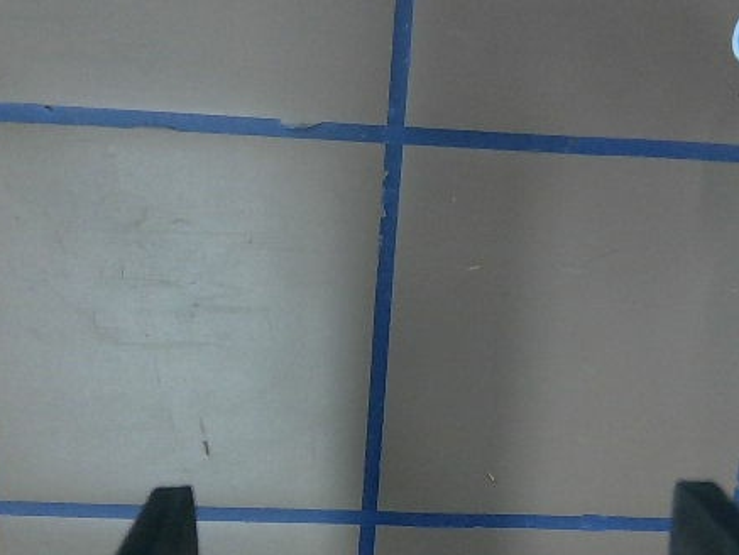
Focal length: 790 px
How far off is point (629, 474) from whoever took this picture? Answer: approximately 19.6 inches
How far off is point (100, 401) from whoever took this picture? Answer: approximately 18.6 inches
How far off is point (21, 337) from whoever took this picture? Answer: approximately 18.2 inches
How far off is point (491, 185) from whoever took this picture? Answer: approximately 17.9 inches
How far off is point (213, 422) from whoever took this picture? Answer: approximately 18.8 inches
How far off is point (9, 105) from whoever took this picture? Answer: approximately 17.1 inches
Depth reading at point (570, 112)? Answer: approximately 17.6 inches
